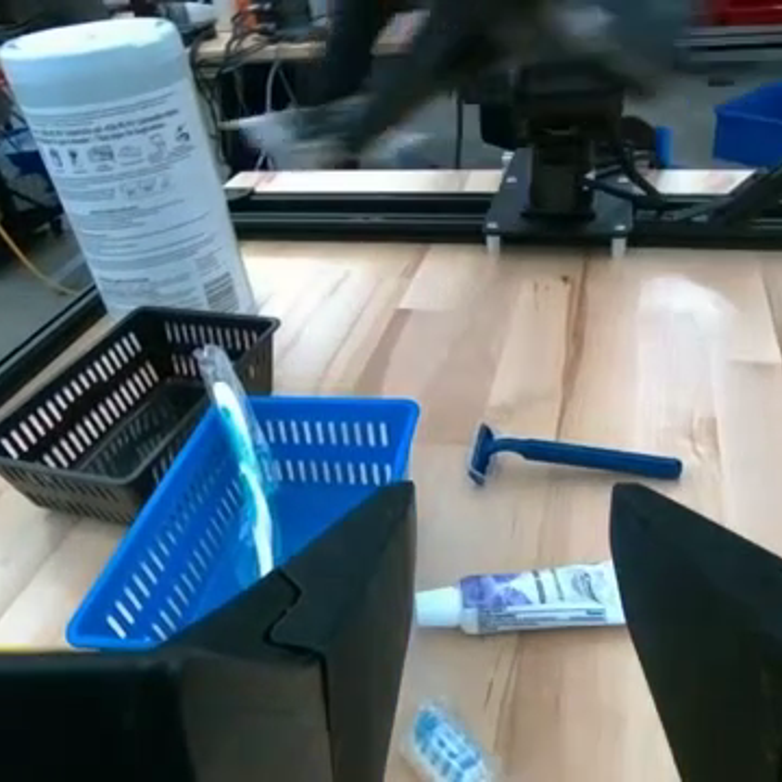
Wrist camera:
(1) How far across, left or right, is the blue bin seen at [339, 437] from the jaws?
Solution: 71 millimetres left, more or less.
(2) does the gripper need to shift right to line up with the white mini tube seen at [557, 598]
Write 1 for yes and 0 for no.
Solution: 1
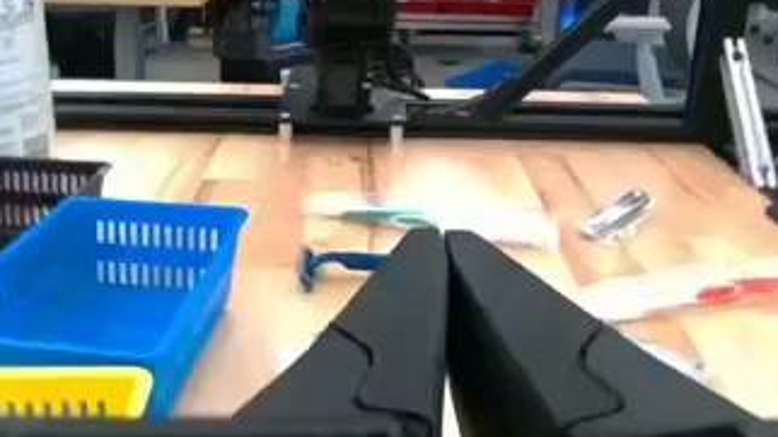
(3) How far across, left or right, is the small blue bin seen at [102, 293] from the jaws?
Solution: 173 millimetres left, more or less.
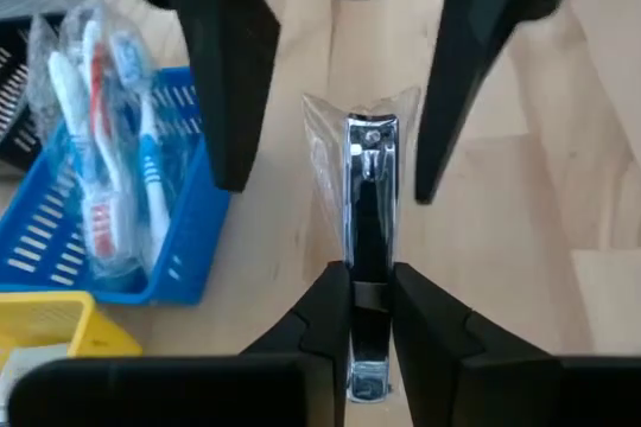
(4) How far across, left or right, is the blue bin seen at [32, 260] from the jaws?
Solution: 185 millimetres left, more or less.
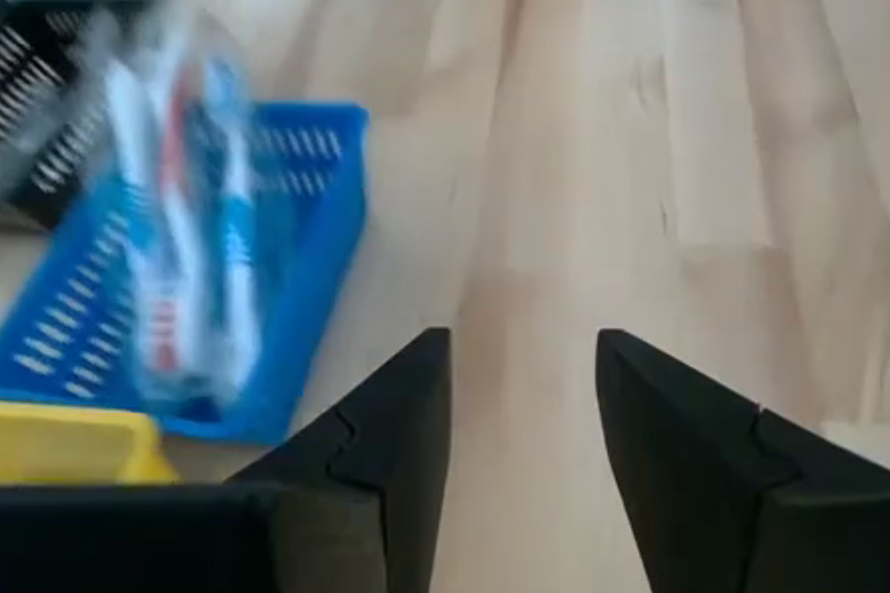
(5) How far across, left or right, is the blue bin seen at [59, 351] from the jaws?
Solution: 176 millimetres left, more or less.
